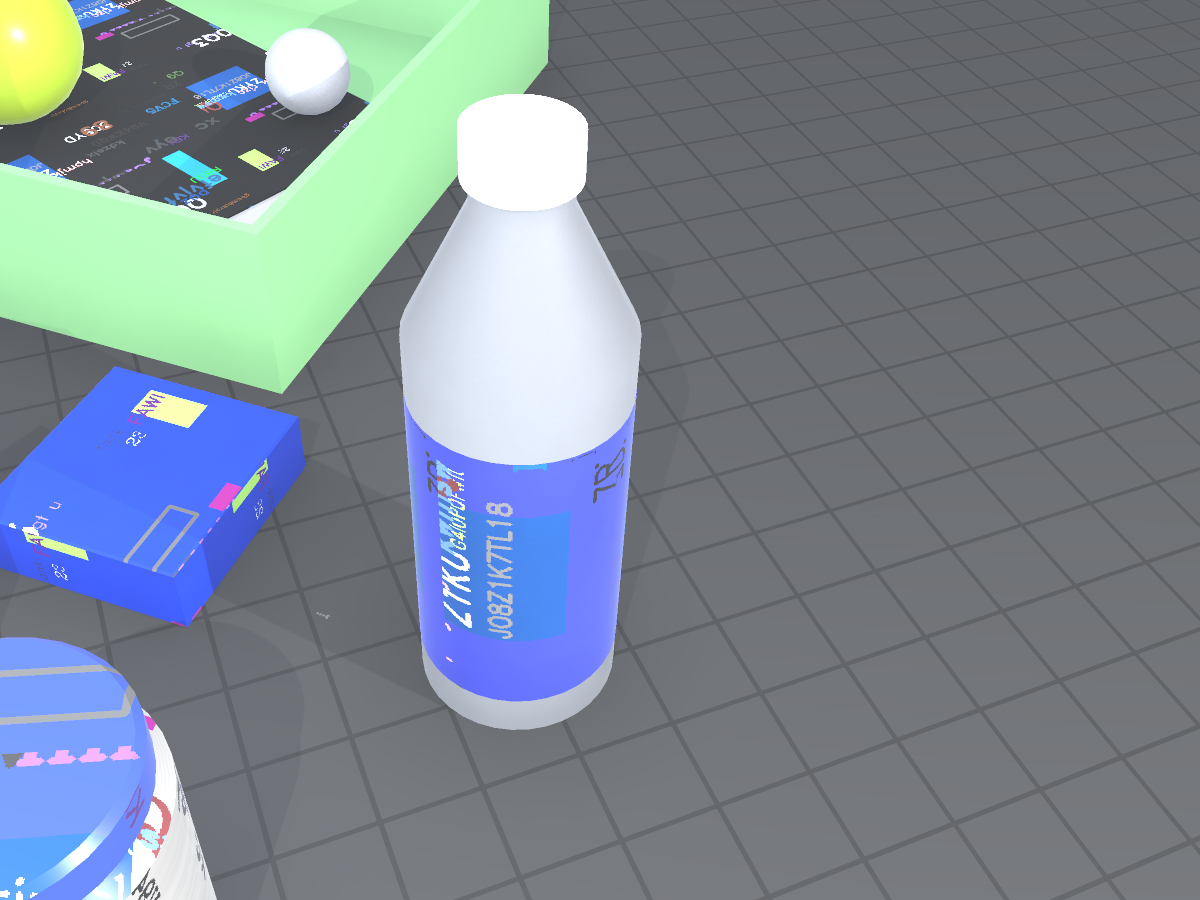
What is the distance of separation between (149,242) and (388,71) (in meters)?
0.258

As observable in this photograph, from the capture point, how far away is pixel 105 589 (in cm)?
43.4

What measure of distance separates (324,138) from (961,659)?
378 millimetres

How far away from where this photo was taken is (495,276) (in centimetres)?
30.9

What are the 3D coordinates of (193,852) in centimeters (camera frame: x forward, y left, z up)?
(31.1, 9.6, -9.5)

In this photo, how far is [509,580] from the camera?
0.362m

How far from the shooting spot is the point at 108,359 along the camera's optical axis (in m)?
0.529

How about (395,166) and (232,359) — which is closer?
(232,359)

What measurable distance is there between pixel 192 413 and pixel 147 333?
7.0cm

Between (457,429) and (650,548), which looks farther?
(650,548)

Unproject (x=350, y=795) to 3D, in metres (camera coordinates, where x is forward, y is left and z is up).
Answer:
(0.391, 0.074, -0.103)

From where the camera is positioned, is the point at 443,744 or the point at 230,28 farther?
the point at 230,28

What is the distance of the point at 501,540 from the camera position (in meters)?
0.351

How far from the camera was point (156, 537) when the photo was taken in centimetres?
42.6

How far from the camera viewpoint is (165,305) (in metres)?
0.508

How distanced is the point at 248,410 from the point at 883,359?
0.849ft

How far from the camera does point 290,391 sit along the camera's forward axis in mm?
521
